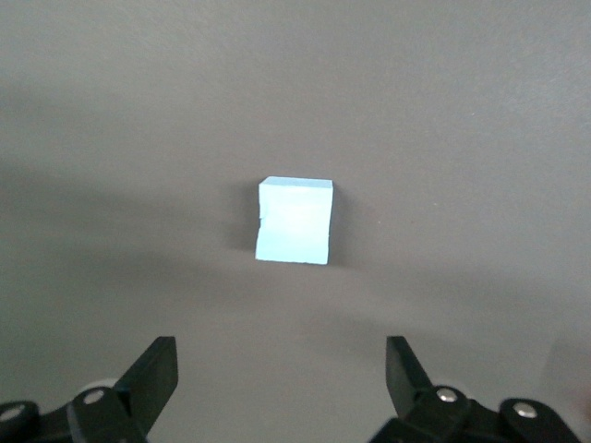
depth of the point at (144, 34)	0.301 m
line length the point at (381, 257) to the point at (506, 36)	0.214 m
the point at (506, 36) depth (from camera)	0.292 m
